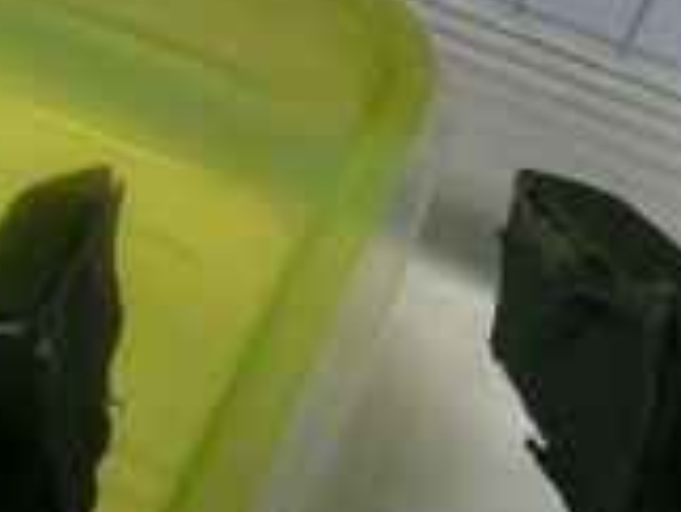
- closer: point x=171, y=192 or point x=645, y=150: point x=171, y=192
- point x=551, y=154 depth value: 20.4 centimeters
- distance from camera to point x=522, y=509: 15.8 centimeters
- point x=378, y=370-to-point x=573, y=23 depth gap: 6.0 centimeters
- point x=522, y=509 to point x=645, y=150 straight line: 9.0 centimeters
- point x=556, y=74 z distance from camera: 21.8 centimeters
